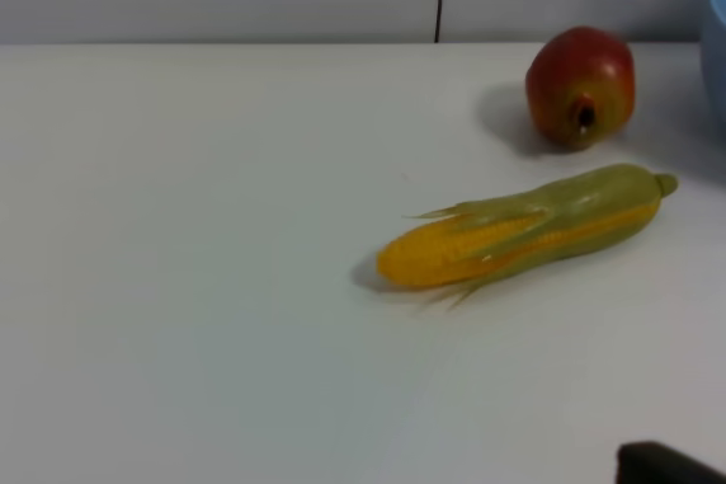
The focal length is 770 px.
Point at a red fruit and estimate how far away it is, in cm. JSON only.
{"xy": [580, 79], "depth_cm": 46.8}
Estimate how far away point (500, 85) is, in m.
0.570
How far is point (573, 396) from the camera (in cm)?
39.2
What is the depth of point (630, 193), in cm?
43.5
